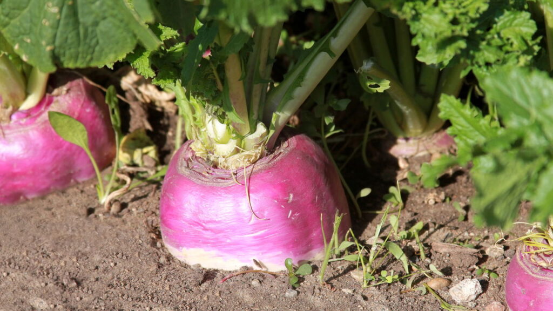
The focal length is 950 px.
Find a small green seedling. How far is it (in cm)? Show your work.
Pixel: (81, 140)
Edges: (54, 111), (128, 190)
Span in pixels = √((128 − 54)² + (190 − 111)²) = 108 px
True span ≈ 6.5 cm
Depth = focal length × true span ÷ span in pixels = 950 × 6.5 ÷ 108 = 57.2 cm
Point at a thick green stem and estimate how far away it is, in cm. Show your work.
Pixel: (235, 84)
Edges: (221, 23), (244, 135)
Span in pixels = √((244 − 221)² + (135 − 23)²) = 114 px
True span ≈ 6.0 cm
Depth = focal length × true span ÷ span in pixels = 950 × 6.0 ÷ 114 = 50.0 cm
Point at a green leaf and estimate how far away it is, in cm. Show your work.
Pixel: (503, 184)
Edges: (481, 224), (520, 151)
Span in pixels = √((520 − 481)² + (224 − 151)²) = 83 px
True span ≈ 3.5 cm
Depth = focal length × true span ÷ span in pixels = 950 × 3.5 ÷ 83 = 40.1 cm
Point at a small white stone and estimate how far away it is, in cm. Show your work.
Pixel: (466, 290)
Edges: (451, 296), (481, 285)
Span in pixels = √((481 − 451)² + (296 − 285)²) = 32 px
True span ≈ 1.7 cm
Depth = focal length × true span ÷ span in pixels = 950 × 1.7 ÷ 32 = 50.5 cm
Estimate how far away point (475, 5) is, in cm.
43.2
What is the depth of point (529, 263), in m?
0.473
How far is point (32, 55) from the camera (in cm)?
44.0
